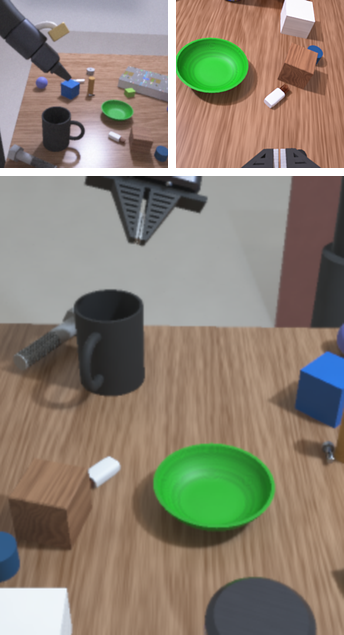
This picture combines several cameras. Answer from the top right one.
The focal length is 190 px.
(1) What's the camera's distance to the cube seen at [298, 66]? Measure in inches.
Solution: 11.0 inches
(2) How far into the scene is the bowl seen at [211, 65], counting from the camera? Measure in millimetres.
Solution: 307 millimetres
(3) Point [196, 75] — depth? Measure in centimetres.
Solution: 29.3 centimetres
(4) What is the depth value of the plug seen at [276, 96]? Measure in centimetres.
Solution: 28.7 centimetres
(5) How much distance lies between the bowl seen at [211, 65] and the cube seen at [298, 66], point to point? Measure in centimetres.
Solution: 13.5 centimetres
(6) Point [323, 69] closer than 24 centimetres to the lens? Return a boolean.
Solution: false
